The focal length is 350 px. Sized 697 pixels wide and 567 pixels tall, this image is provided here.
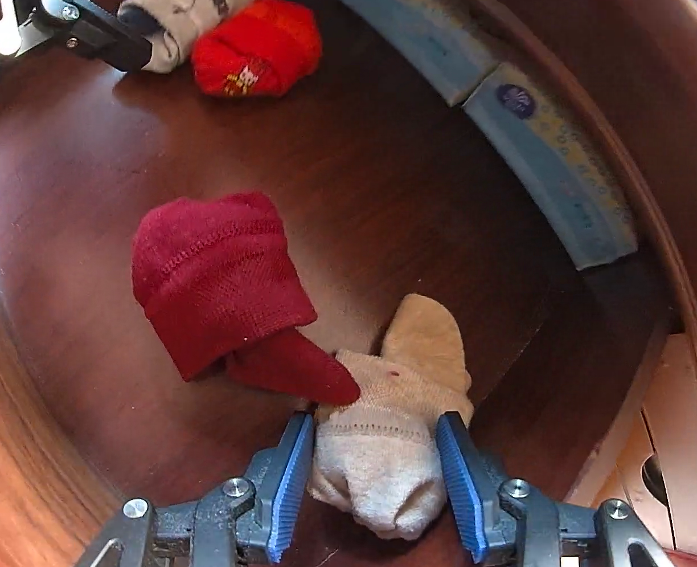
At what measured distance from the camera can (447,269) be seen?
14.6 centimetres

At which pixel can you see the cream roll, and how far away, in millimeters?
(386, 451), 93 millimeters

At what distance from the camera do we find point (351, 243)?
5.47 inches

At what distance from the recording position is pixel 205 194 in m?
0.131

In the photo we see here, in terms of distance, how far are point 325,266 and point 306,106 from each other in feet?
0.261

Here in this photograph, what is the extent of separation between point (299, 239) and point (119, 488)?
0.397 feet

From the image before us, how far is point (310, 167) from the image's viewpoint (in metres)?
0.143

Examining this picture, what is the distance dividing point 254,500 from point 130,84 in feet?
0.622

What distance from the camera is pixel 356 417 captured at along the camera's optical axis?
3.99 inches

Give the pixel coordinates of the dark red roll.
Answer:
(215,279)

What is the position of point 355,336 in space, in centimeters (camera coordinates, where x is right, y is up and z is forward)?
(0.2, -2.0, 13.0)

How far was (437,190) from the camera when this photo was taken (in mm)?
155

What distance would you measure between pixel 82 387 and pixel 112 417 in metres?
0.018

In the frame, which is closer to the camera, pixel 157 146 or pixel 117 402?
pixel 117 402

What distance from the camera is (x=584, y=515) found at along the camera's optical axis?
2.12 inches

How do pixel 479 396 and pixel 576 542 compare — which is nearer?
pixel 576 542

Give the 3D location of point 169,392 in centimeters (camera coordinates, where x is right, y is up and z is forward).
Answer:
(-6.5, -3.7, 11.1)

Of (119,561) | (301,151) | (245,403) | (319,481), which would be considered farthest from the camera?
(301,151)

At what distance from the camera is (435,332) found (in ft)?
0.402
